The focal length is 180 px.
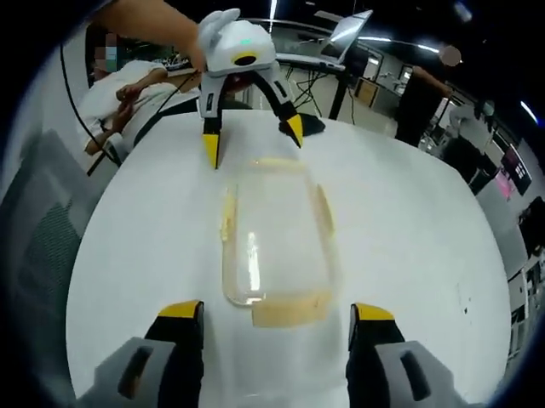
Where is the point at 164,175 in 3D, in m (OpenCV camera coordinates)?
(-0.157, -0.060, 0.222)

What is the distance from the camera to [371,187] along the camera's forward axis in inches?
10.11

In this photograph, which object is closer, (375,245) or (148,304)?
(148,304)

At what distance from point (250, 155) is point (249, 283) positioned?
18.9cm

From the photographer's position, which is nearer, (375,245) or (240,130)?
(375,245)

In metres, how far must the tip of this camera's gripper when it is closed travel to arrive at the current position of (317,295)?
0.041

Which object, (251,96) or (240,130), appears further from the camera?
(251,96)

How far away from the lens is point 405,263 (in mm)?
180

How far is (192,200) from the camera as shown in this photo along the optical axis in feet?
0.659

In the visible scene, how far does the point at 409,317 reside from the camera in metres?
0.137

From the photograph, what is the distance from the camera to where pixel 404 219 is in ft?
0.739

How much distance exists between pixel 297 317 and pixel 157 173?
26.0 centimetres

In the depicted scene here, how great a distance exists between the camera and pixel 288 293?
150 millimetres

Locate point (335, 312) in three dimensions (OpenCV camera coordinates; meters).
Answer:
(0.058, 0.089, 0.143)

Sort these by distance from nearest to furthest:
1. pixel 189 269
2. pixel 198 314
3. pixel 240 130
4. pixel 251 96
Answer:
1. pixel 198 314
2. pixel 189 269
3. pixel 240 130
4. pixel 251 96

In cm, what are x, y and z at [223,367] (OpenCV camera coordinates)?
(-4.1, 12.4, 10.4)

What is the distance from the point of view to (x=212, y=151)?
213 millimetres

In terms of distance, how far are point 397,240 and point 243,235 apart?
19.9 centimetres

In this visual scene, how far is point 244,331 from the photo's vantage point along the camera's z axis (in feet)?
0.416

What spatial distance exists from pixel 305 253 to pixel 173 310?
0.430ft

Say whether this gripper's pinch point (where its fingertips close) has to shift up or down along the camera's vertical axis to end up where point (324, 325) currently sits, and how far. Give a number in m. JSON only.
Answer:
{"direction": "down", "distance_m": 0.042}

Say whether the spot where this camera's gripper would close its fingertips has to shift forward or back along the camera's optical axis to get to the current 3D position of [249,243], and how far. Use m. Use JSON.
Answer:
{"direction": "forward", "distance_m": 0.049}

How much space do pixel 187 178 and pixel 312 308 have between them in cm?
21.6

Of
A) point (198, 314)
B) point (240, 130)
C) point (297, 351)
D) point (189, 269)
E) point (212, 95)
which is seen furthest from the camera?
point (240, 130)

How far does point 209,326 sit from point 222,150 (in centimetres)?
24.7

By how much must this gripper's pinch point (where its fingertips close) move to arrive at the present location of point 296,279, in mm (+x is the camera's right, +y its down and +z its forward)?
(11, 3, 31)

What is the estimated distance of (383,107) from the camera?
3.051 m
